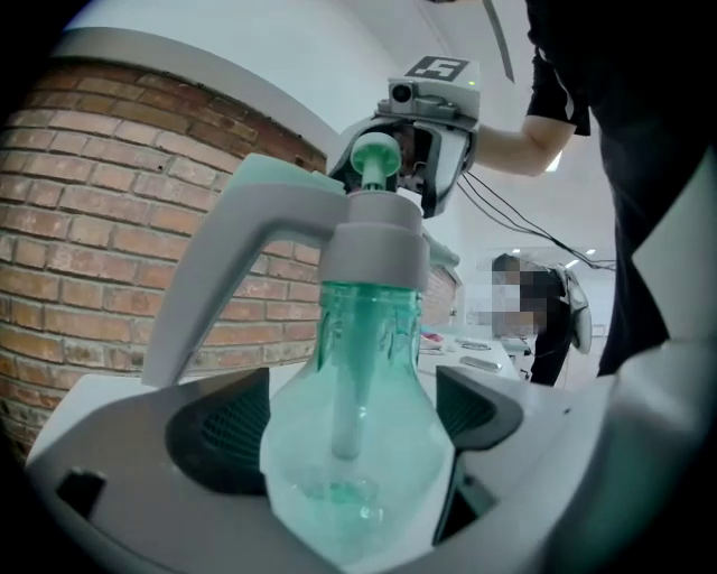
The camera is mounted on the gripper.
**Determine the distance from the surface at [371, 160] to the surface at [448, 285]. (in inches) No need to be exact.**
99

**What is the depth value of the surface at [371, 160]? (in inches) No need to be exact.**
4

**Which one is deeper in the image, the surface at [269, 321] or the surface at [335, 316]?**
surface at [269, 321]

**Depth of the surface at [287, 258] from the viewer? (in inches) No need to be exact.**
18

